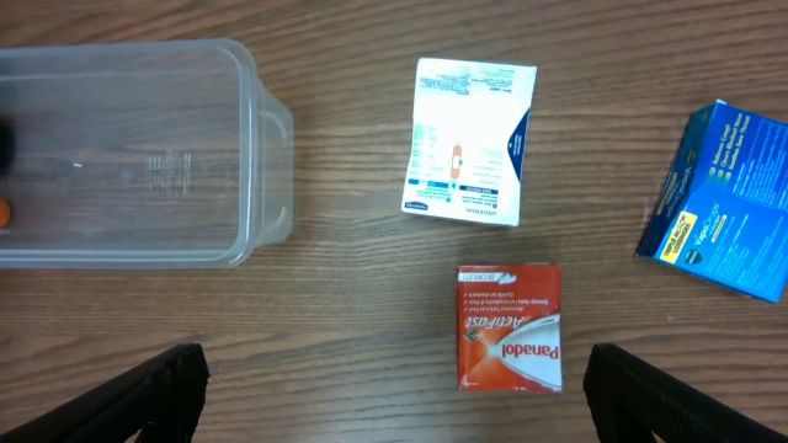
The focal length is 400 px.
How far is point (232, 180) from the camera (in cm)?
33.2
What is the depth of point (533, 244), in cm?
30.2
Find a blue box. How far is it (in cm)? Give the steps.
Location: (715, 234)
Endpoints: (707, 278), (764, 118)
Size in the image = √((764 - 707)² + (278 - 118)²) = 170 px
Real size ≈ 10.9 cm
Depth = focal length × real size / size in the image = 400 × 10.9 / 170 = 25.6 cm
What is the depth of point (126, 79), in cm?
34.4
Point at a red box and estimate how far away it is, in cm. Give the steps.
Location: (507, 294)
Endpoints: (508, 266), (510, 389)
Size in the image = √((510 - 508)² + (389 - 266)²) = 123 px
Real size ≈ 8.4 cm
Depth = focal length × real size / size in the image = 400 × 8.4 / 123 = 27.3 cm
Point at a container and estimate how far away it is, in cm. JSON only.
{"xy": [145, 180], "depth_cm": 34.1}
